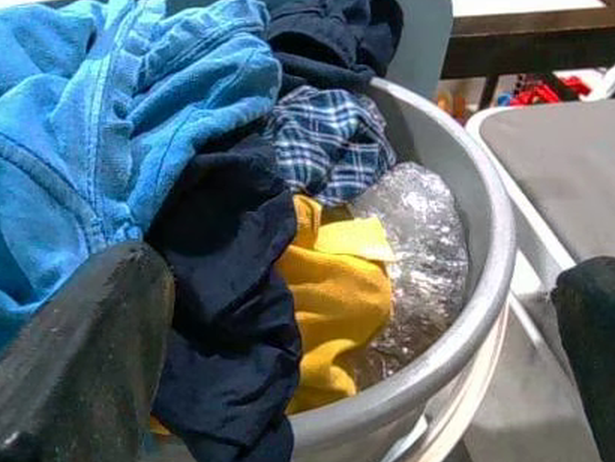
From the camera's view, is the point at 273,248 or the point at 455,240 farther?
the point at 455,240

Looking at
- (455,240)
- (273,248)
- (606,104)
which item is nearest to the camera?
(273,248)

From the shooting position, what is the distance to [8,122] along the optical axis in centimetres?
22.7

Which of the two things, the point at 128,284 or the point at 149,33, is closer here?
the point at 128,284

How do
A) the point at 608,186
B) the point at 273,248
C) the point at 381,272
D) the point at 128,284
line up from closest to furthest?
the point at 128,284 → the point at 273,248 → the point at 381,272 → the point at 608,186

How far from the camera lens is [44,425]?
6.1cm

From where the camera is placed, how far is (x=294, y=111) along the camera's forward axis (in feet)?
1.16

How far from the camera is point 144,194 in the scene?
0.791 feet

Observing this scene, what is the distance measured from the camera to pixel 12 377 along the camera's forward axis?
0.215ft

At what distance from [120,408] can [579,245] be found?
1.953 feet

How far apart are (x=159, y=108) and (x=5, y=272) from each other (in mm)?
92

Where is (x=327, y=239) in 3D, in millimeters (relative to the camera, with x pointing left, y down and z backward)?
(-11, 5, -315)

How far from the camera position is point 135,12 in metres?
0.31

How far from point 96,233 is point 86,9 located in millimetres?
131

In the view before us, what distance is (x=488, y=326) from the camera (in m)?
0.31

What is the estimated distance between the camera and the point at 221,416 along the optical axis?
0.23 metres

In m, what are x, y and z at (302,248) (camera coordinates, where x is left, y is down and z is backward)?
(0.002, 0.008, -0.284)

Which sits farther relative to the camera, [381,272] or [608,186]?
[608,186]

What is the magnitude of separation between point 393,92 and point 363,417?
0.28m

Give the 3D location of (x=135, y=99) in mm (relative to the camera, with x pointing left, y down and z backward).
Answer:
(76, -58, -274)

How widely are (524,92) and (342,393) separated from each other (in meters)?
0.99

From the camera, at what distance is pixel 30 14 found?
0.874 feet
